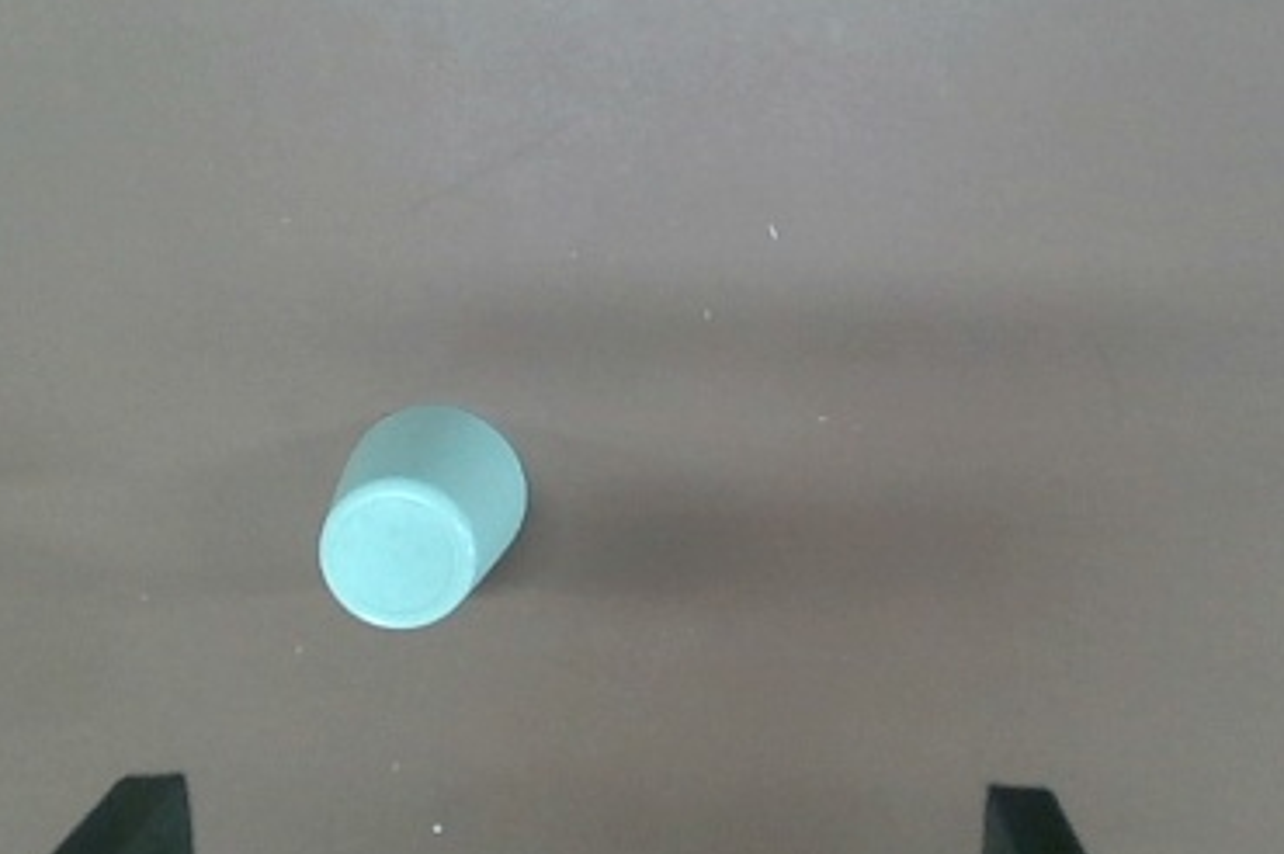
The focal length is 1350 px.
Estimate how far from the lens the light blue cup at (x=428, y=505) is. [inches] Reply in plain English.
The estimated depth of the light blue cup at (x=428, y=505) from the camera is 18.8 in.

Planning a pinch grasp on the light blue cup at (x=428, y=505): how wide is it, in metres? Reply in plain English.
A gripper closing on the light blue cup at (x=428, y=505) needs an opening of about 0.063 m.

